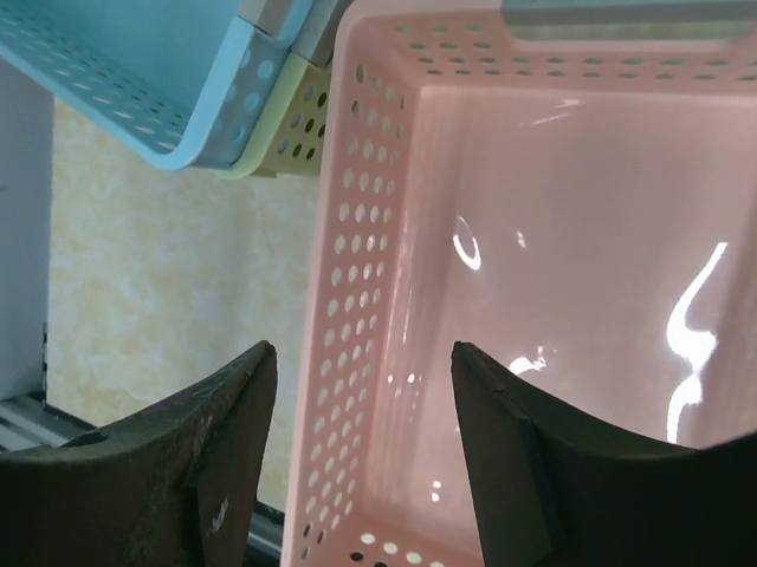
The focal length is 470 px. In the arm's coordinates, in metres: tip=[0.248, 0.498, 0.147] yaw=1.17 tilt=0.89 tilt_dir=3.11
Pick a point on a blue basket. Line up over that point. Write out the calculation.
Blue basket: at (178, 82)
Going straight down, the gripper lands at: (458, 311)
Error right in the image: about -0.164 m
Error up in the image: about 0.137 m
Image right, in the arm's axes = (cos(yaw), sin(yaw)) = (cos(1.17), sin(1.17)) = (0.390, 0.921)
Image up, in the arm's axes = (-sin(yaw), cos(yaw)) = (-0.921, 0.390)
Move = error right * image right + error up * image up = -0.164 * (0.390, 0.921) + 0.137 * (-0.921, 0.390) = (-0.190, -0.098) m
New position = tip + move = (0.248, 0.498) + (-0.190, -0.098) = (0.058, 0.400) m
Length of the move = sqrt((-0.190)^2 + (-0.098)^2) = 0.214 m
Already lined up (within 0.02 m)? 0.214 >= 0.02, so no
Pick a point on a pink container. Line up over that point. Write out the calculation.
Pink container: at (539, 203)
Going straight down, the gripper lands at: (458, 311)
Error right in the image: about 0.042 m
Error up in the image: about 0.059 m
Image right, in the arm's axes = (cos(yaw), sin(yaw)) = (cos(1.17), sin(1.17)) = (0.390, 0.921)
Image up, in the arm's axes = (-sin(yaw), cos(yaw)) = (-0.921, 0.390)
Move = error right * image right + error up * image up = 0.042 * (0.390, 0.921) + 0.059 * (-0.921, 0.390) = (-0.038, 0.062) m
New position = tip + move = (0.248, 0.498) + (-0.038, 0.062) = (0.210, 0.560) m
Length of the move = sqrt((-0.038)^2 + 0.062^2) = 0.073 m
Already lined up (within 0.02 m)? 0.073 >= 0.02, so no
